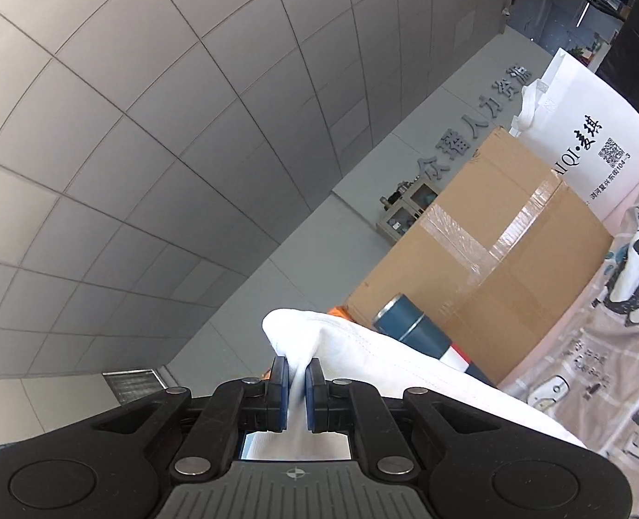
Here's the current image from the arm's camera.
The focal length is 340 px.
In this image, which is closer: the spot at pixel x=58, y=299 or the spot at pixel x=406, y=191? the spot at pixel x=58, y=299
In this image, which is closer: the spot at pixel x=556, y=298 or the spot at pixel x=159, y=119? the spot at pixel x=556, y=298
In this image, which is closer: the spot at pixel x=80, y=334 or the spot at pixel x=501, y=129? the spot at pixel x=501, y=129
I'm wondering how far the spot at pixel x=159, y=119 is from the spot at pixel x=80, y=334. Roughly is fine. 207 centimetres
